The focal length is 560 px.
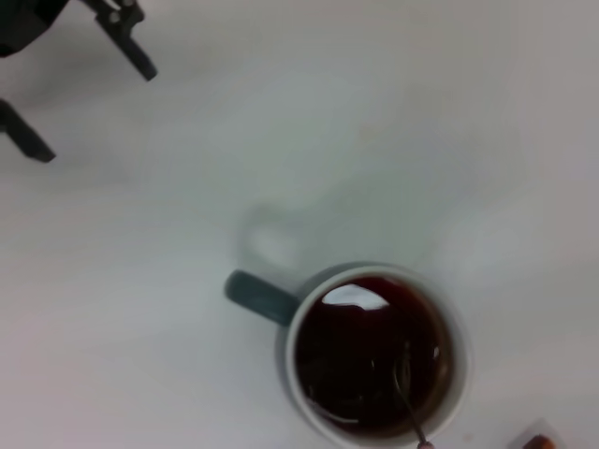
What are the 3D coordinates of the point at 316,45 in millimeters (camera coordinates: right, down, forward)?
(7, -114, 359)

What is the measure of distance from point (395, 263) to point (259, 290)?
0.270ft

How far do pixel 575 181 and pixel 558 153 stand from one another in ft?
0.06

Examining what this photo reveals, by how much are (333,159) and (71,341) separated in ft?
0.61

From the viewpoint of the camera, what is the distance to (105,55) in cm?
35.3

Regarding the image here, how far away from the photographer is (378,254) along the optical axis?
1.109 feet

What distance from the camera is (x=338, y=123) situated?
35.0 centimetres

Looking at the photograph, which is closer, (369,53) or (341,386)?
(341,386)

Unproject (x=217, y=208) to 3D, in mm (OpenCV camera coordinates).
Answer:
(-53, -11, 339)

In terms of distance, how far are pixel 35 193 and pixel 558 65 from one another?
0.33 meters

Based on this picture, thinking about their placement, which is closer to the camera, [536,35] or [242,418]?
[242,418]

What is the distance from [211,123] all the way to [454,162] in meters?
0.15

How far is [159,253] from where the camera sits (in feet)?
1.09

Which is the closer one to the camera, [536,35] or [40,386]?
[40,386]

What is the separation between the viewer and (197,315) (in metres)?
0.33

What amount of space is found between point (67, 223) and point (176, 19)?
14.3 centimetres

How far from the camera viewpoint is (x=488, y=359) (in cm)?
33.0

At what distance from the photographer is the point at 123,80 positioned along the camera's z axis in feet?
1.15

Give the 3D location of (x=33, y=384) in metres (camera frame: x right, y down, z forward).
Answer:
(-0.152, 0.089, 0.319)

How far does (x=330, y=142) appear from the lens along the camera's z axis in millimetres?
348

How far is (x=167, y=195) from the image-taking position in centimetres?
33.9
